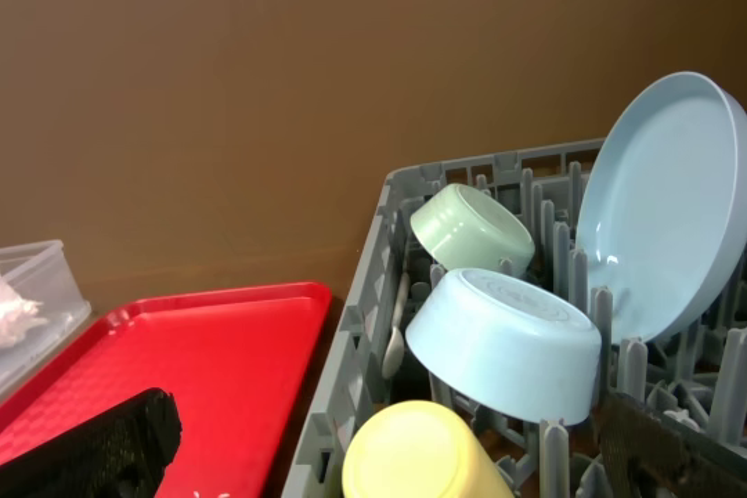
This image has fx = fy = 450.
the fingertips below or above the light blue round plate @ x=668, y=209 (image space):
below
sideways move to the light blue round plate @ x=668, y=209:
8in right
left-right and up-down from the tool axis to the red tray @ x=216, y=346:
7in left; 8in down
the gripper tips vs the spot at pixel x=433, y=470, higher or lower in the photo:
higher
